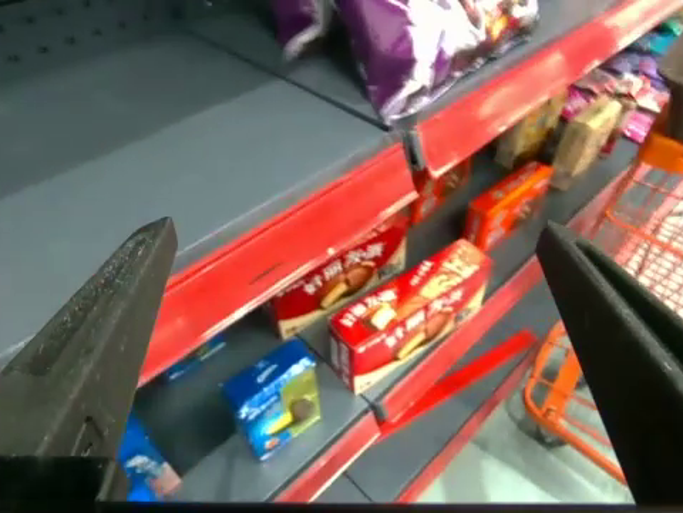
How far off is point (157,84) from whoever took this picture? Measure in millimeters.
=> 380 mm.
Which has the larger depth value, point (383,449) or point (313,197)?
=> Point (383,449).
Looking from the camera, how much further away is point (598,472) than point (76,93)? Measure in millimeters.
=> 666 mm.
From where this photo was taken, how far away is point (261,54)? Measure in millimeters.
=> 412 mm.
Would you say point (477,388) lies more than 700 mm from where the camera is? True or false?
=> True.
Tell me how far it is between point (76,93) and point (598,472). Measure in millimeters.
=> 1173 mm.
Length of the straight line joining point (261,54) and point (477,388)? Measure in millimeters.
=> 887 mm.
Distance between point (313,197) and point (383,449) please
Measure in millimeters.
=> 816 mm.
